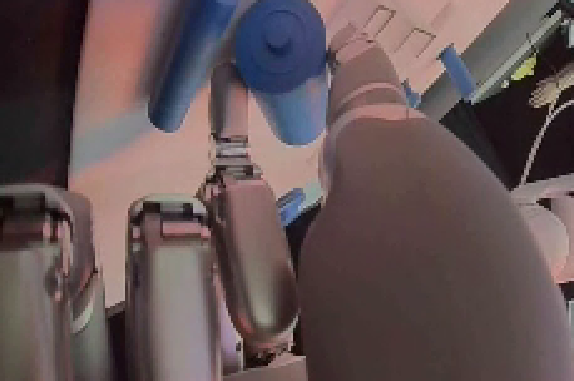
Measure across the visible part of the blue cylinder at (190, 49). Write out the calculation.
True size ≈ 1.4 cm
Endpoints: (171, 43), (214, 58)
Apparent size = √((214 − 171)² + (58 − 43)²) = 46 px
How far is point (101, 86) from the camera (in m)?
0.10
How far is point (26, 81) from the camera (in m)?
0.08
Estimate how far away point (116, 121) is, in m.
0.12
